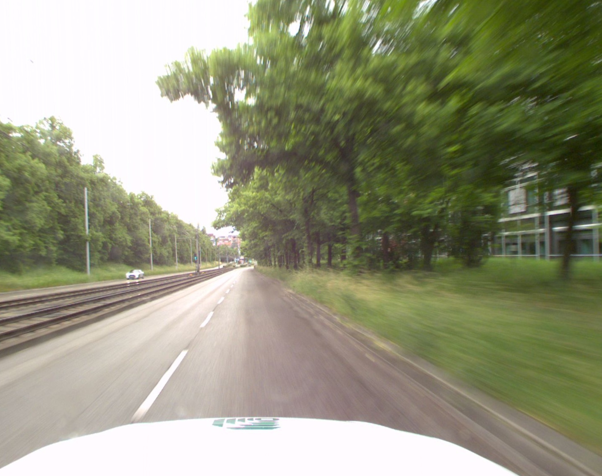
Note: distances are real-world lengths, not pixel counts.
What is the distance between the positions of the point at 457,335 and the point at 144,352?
485 centimetres

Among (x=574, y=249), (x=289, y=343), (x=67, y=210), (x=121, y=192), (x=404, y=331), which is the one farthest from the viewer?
(x=121, y=192)

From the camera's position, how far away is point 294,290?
2043 centimetres

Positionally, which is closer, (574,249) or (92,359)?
(92,359)

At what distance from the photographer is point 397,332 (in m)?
5.94

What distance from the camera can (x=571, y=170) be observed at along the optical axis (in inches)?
466

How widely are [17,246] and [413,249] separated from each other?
3332 centimetres

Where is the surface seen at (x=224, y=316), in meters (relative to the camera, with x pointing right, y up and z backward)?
(-2.31, -2.28, -11.76)

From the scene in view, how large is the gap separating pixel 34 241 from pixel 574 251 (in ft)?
156

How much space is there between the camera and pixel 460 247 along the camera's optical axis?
2653 centimetres

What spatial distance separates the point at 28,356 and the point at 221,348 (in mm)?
3369

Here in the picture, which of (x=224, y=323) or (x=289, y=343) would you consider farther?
(x=224, y=323)

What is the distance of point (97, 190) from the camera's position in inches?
2225

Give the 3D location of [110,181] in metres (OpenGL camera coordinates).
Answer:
(-31.27, 9.11, -63.49)

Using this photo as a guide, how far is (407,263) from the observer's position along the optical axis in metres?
33.5

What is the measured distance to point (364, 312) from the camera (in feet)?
28.8

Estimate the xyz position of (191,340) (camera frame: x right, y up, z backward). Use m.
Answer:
(-2.23, -2.04, -7.88)

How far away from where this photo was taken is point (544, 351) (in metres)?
4.17

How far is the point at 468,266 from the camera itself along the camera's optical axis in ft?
86.2

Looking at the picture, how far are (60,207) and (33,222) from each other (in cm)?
807

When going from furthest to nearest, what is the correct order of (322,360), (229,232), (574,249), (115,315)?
1. (574,249)
2. (229,232)
3. (115,315)
4. (322,360)

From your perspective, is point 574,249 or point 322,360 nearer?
point 322,360

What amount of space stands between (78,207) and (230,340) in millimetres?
47697
